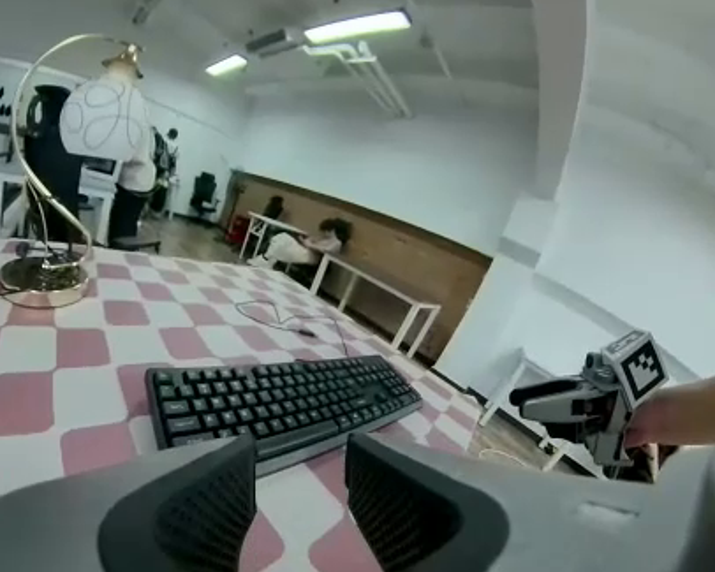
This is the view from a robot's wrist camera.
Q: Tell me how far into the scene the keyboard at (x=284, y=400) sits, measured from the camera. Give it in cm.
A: 29.4 cm.
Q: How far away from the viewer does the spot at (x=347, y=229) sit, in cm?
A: 374.5 cm.
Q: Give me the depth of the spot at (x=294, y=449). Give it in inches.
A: 9.5 in.
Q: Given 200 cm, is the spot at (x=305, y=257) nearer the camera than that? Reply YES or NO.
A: NO.
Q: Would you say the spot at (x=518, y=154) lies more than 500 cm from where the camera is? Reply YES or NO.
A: NO.
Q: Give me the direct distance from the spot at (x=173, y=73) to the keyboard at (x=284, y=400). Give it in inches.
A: 254.6 in.
